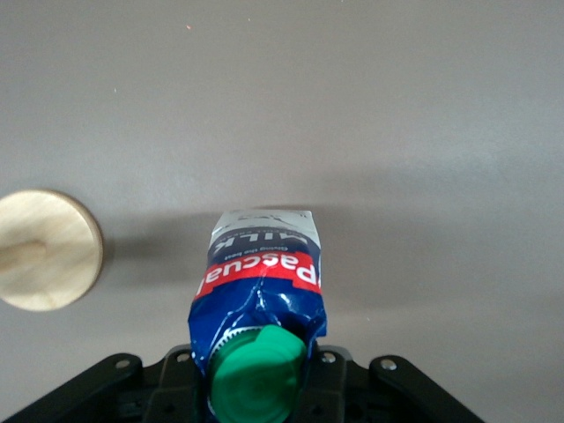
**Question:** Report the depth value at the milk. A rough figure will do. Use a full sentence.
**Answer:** The photo places the milk at a depth of 129 millimetres.

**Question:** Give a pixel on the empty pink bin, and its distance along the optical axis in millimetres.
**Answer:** This photo doesn't show any empty pink bin.

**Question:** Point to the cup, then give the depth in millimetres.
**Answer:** I'd need a view that shows the cup, and this one doesn't.

